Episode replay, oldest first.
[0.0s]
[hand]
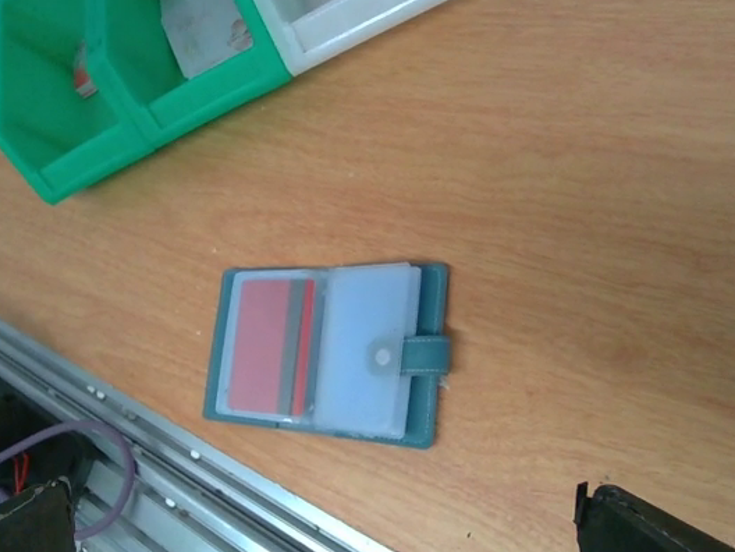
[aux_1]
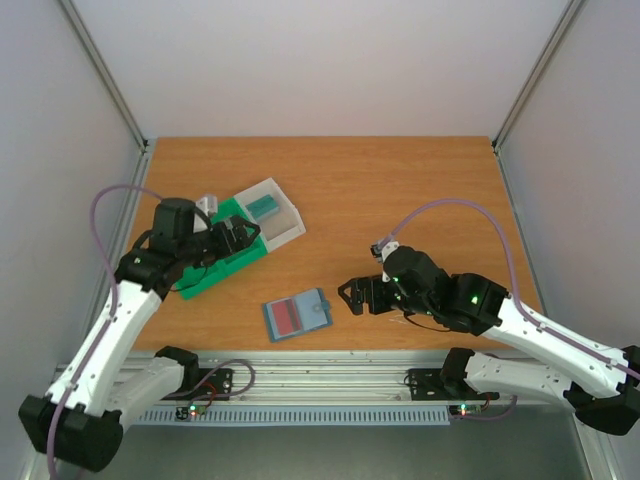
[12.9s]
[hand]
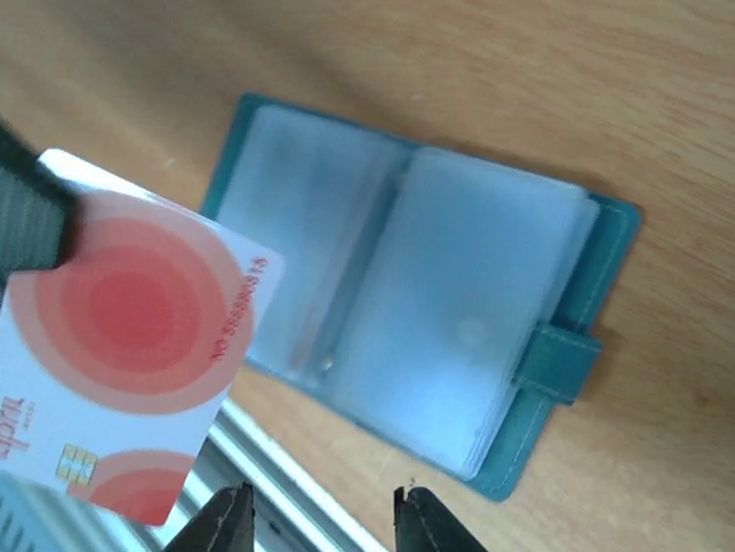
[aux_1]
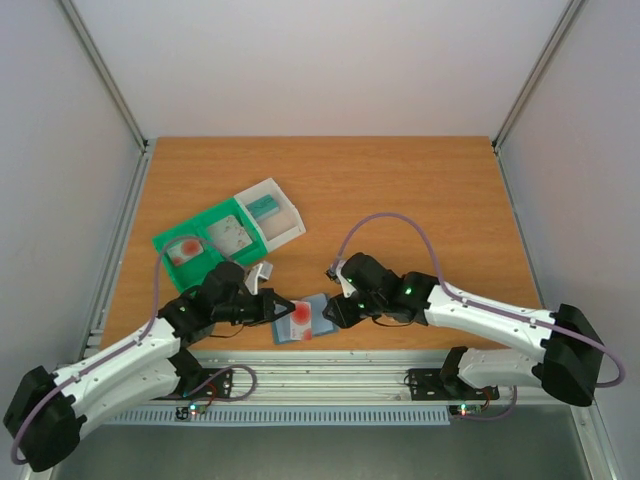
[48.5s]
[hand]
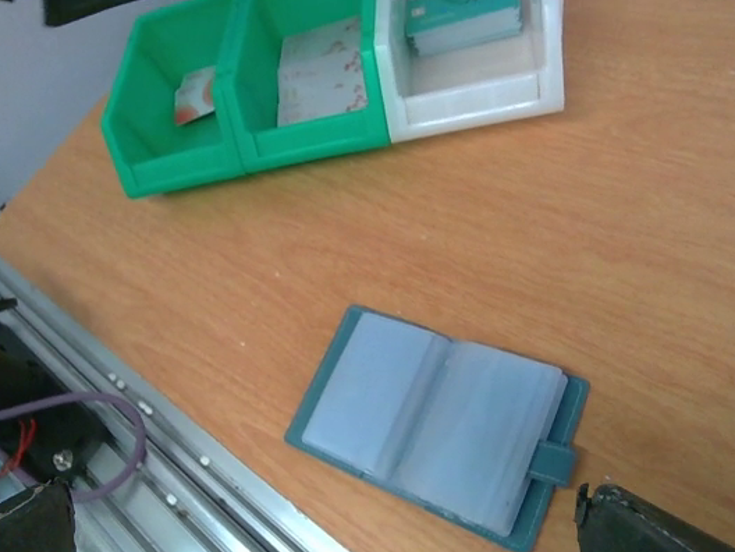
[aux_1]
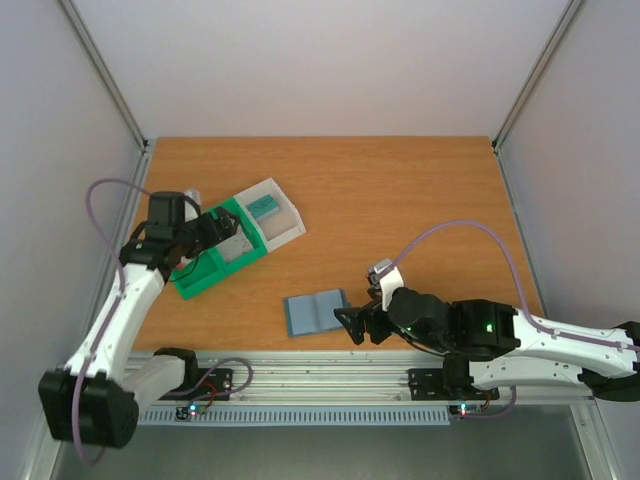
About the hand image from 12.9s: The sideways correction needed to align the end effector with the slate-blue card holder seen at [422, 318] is 3.2 cm to the right.
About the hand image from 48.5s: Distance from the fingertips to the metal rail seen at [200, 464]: 30.5 cm.
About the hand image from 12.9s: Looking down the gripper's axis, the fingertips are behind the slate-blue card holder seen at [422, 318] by 9.2 cm.
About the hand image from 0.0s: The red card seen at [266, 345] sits 25.5 cm from the gripper's fingertips.
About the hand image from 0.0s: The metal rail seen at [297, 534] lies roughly 25.4 cm from the fingertips.
